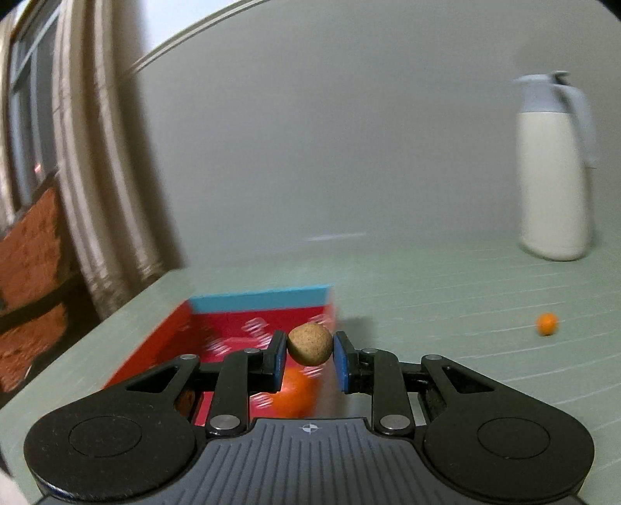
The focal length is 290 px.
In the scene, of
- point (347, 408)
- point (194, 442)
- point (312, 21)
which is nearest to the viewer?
point (194, 442)

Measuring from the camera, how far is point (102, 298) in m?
0.611

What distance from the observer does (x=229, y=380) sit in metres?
0.085

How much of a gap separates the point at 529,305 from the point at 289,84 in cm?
52.5

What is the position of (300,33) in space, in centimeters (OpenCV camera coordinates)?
(-1.6, -44.1, 41.7)

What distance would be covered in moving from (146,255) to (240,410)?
0.698 m

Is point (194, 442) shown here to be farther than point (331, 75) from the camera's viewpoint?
No

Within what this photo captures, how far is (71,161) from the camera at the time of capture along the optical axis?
495 millimetres

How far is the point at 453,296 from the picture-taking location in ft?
1.055

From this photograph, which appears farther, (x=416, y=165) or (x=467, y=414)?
(x=416, y=165)

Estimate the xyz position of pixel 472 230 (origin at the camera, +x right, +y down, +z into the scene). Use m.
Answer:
(0.295, -0.068, 0.466)

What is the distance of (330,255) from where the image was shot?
21.23 inches

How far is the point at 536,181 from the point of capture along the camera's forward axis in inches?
12.07

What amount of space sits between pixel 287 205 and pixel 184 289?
259 mm

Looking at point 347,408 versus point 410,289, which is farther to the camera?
point 410,289

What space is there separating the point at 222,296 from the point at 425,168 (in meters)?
0.388

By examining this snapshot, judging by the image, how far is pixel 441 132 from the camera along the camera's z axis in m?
0.421

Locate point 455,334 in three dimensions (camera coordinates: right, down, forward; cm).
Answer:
(14.6, 6.6, 26.1)

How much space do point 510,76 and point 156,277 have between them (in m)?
0.893

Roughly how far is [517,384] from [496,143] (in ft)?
1.333

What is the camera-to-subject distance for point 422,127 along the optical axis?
1.406ft

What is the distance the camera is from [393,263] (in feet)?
1.462

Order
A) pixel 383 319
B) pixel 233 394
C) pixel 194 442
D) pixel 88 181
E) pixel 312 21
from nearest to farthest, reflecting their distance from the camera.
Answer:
pixel 194 442
pixel 233 394
pixel 383 319
pixel 312 21
pixel 88 181
